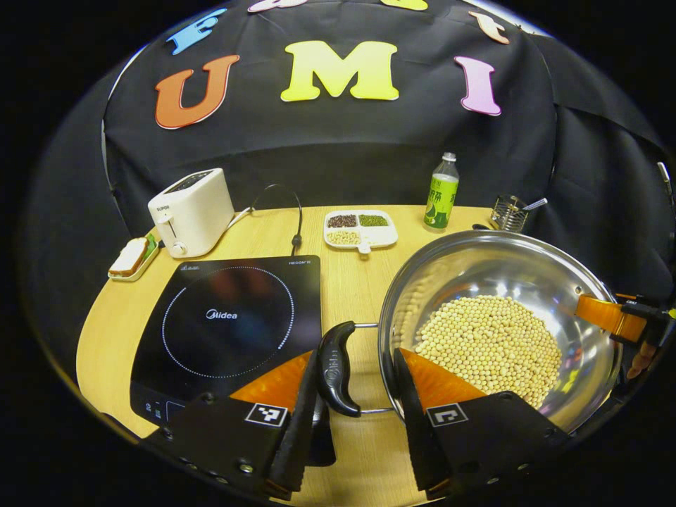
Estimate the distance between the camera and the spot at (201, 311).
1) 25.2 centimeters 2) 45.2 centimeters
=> 1
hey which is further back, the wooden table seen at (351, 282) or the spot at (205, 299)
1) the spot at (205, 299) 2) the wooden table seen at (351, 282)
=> 2
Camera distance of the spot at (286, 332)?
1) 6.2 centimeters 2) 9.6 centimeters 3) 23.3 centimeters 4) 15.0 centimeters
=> 3
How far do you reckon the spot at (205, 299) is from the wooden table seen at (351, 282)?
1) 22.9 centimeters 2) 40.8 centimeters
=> 1
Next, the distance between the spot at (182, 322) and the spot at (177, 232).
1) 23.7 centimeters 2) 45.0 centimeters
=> 1
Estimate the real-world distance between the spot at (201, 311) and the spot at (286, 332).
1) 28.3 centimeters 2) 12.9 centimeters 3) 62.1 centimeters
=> 2
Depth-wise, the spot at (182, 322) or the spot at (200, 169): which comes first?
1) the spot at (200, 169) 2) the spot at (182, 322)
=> 2
